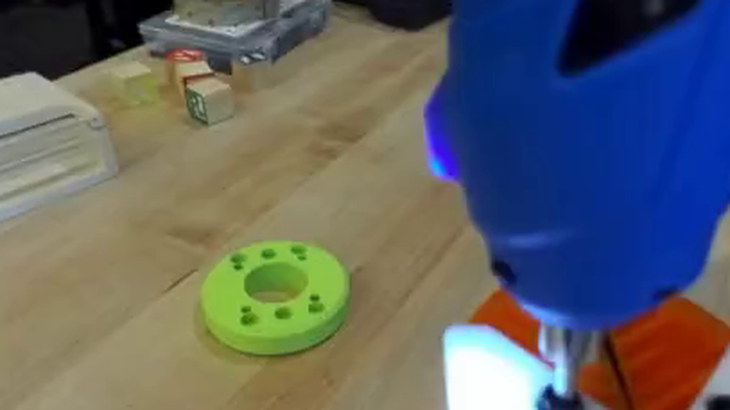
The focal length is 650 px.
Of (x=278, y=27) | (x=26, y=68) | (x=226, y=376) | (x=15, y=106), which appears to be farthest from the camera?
(x=26, y=68)

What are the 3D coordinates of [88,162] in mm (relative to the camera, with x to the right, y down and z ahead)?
(-211, -32, 525)

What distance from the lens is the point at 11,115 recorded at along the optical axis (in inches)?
19.70

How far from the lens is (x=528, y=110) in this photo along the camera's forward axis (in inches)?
3.96

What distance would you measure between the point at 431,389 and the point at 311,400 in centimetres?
6.6

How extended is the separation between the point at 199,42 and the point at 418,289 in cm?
40.1

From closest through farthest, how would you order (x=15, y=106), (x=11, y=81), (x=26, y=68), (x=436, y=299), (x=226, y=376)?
(x=226, y=376) < (x=436, y=299) < (x=15, y=106) < (x=11, y=81) < (x=26, y=68)

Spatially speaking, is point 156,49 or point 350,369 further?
point 156,49

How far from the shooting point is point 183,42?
706mm

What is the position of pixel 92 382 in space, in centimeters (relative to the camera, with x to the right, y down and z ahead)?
(-14.7, 9.7, 36.2)

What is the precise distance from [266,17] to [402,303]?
1.434 ft

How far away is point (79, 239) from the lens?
0.467 metres

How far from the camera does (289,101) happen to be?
65.2cm

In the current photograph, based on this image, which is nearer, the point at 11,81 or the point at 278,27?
the point at 11,81

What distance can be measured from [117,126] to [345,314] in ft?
1.054

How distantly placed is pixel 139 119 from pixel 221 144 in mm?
91

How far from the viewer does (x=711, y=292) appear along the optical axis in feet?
1.390

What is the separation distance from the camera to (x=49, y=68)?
2.775 metres

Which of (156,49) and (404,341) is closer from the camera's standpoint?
(404,341)

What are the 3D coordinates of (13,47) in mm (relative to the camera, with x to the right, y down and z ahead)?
(-1477, -660, 2939)

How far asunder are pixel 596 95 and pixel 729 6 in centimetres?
2.1

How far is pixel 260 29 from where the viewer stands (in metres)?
0.717

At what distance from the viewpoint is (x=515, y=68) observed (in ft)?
0.326
